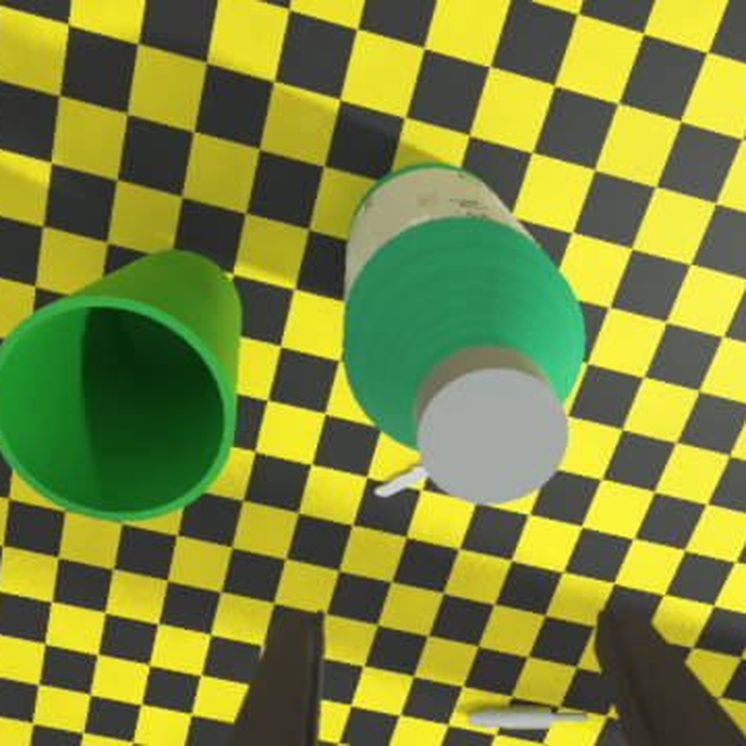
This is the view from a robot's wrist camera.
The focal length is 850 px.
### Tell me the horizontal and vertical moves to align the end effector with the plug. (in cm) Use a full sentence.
Before approaching the plug, the arm must first move 6.1 cm right and 24.0 cm down.

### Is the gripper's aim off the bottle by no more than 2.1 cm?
yep

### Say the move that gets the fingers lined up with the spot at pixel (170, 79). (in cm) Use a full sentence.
Relative to where the gripper currently aims, the spot at pixel (170, 79) lies 7.9 cm left and 4.2 cm up.

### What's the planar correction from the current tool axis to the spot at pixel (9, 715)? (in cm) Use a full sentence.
To point right at the spot at pixel (9, 715), I need to shift 18.1 cm left and 24.6 cm down.

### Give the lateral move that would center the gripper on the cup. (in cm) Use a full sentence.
To line the gripper up with the cup, it needs to move 9.9 cm left.

